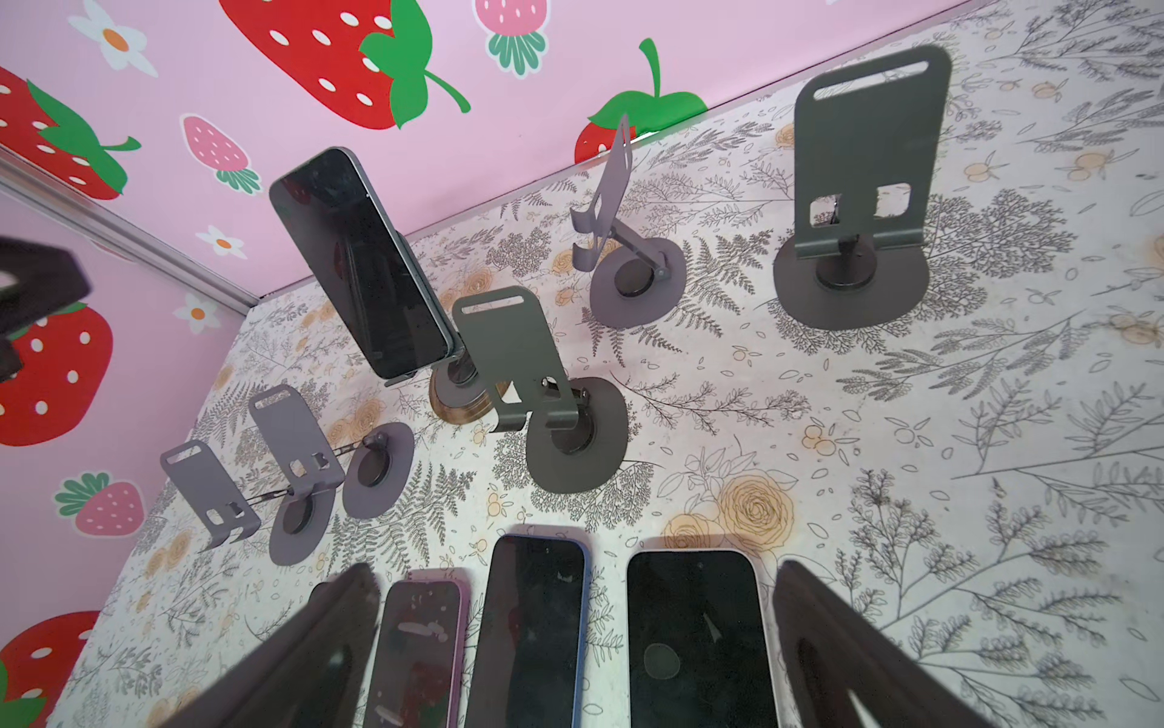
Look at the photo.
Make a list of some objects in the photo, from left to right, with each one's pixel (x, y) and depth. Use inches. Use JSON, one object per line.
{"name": "black smartphone", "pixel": [328, 205], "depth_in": 10.8}
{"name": "pink smartphone", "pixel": [414, 682], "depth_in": 10.3}
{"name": "black smartphone", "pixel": [527, 665], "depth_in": 9.4}
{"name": "green phone stand", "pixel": [578, 429], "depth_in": 11.6}
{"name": "black smartphone", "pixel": [699, 657], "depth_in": 8.1}
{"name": "green phone stand", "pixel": [868, 133], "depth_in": 7.5}

